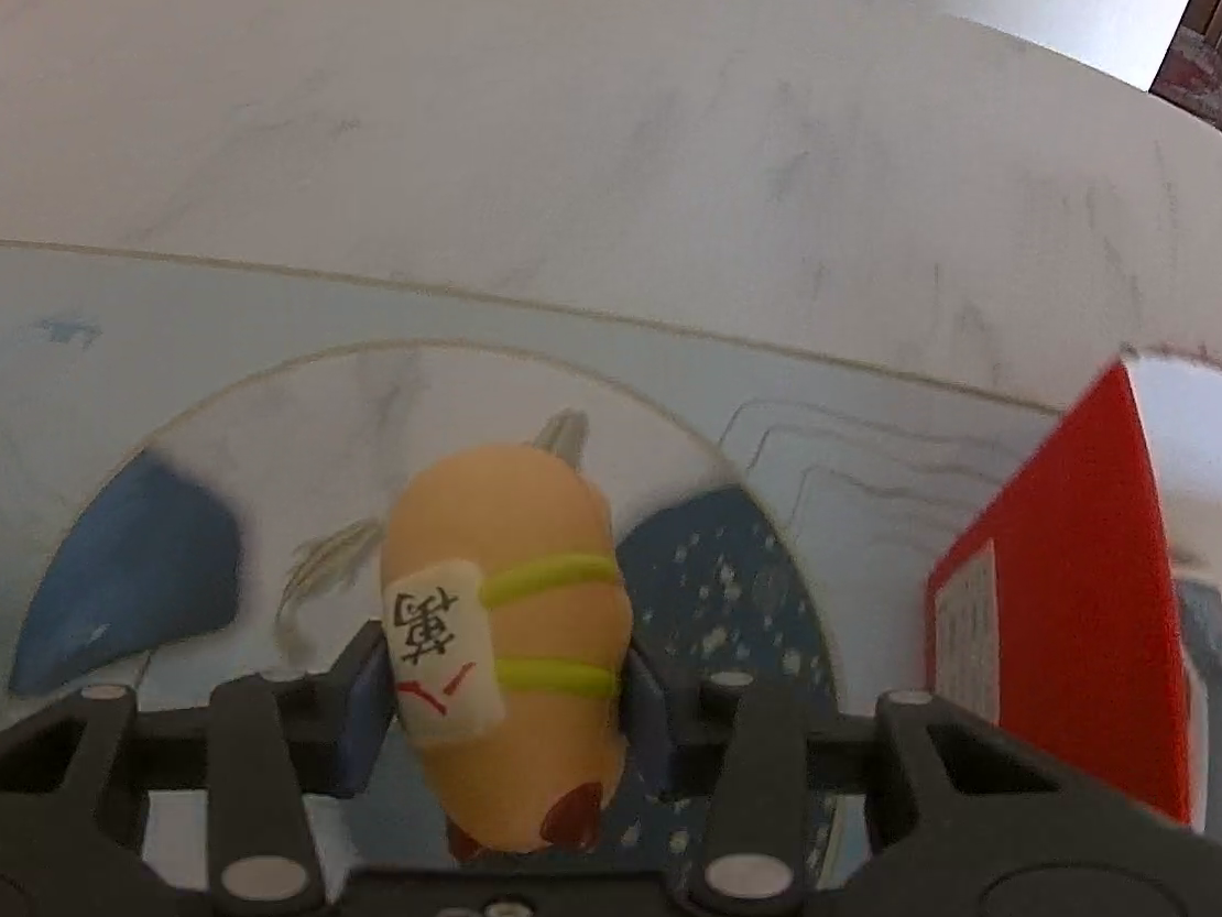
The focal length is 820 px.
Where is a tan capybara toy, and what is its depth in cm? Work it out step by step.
Position in the image: (506, 614)
Edges: (391, 660), (629, 639)
Size in the image = √((629 − 391)² + (660 − 639)²) = 239 px
True size ≈ 3.6 cm
Depth = focal length × true size ÷ size in the image = 820 × 3.6 ÷ 239 = 12.4 cm
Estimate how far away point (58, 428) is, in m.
0.265
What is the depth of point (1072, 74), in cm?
36.5
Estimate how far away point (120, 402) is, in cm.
26.9
